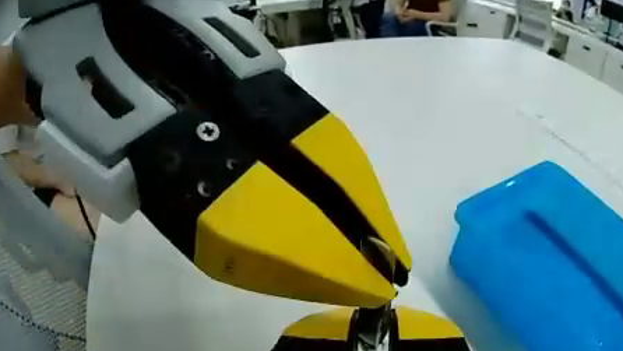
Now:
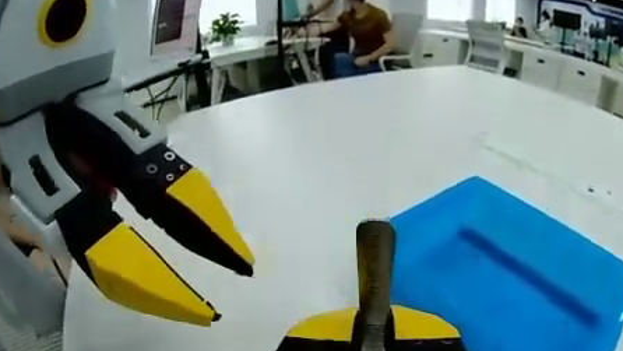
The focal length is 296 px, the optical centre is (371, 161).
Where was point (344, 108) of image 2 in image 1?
[400, 68]
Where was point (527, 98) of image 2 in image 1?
[575, 83]
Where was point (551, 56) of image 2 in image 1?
[596, 45]
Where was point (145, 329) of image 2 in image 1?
[184, 294]
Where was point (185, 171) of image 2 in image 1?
moved
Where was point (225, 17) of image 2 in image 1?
out of view
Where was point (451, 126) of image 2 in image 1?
[509, 101]
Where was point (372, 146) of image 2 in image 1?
[432, 111]
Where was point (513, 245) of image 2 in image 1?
[575, 234]
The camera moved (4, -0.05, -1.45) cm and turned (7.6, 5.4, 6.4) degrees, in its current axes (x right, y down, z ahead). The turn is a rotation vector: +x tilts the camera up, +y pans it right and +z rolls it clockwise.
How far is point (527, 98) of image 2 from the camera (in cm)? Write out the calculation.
Match in image 1: (575, 83)
Lens distortion: too large to triangulate
Depth ~ 68.9 cm
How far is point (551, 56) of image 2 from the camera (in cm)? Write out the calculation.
Match in image 1: (596, 45)
Lens distortion: too large to triangulate
Depth ~ 204.7 cm
